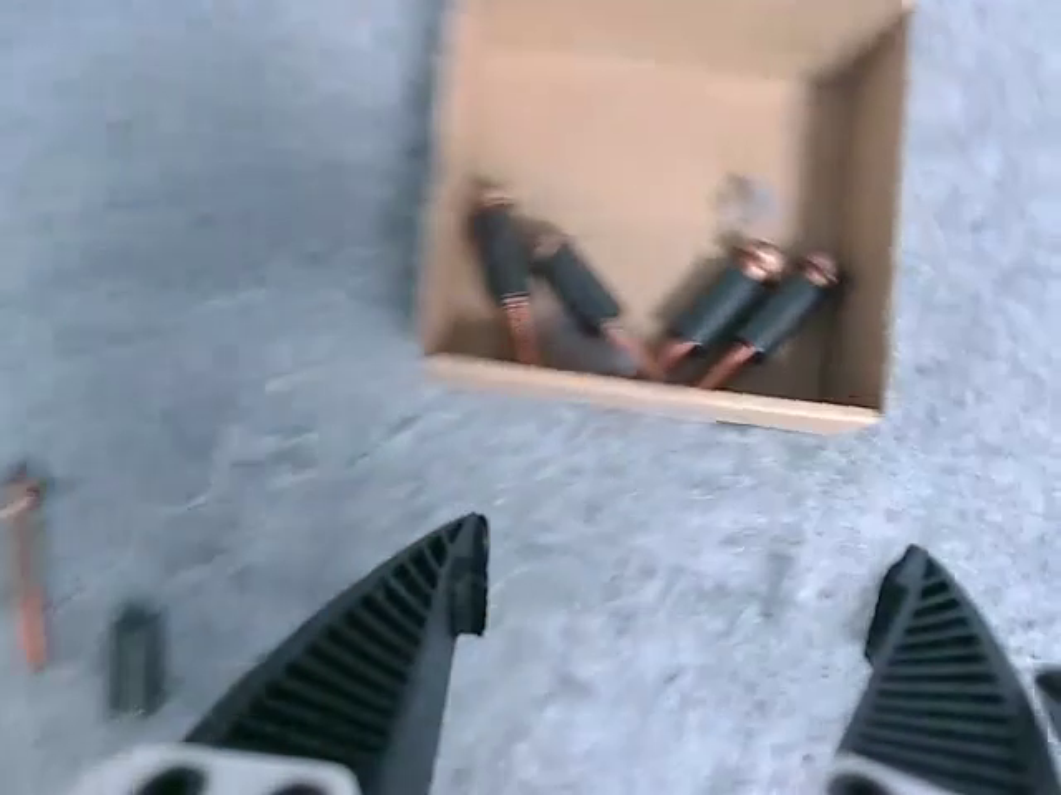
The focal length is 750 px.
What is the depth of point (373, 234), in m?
0.305
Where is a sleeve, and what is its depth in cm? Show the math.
Location: (138, 655)
Opposite edges: (135, 603), (135, 716)
Apparent size = 716 − 603 = 113 px
Physical size ≈ 4.3 cm
Distance = focal length × physical size ÷ apparent size = 750 × 4.3 ÷ 113 = 28.5 cm
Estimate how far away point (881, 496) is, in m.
0.294
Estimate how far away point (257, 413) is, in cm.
29.9
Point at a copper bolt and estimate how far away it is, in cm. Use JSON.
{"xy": [25, 565], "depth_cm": 29.3}
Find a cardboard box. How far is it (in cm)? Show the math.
Location: (663, 399)
Opposite edges: (429, 188), (896, 218)
Apparent size = √((896 − 429)² + (218 − 188)²) = 468 px
Physical size ≈ 16.5 cm
Distance = focal length × physical size ÷ apparent size = 750 × 16.5 ÷ 468 = 26.4 cm
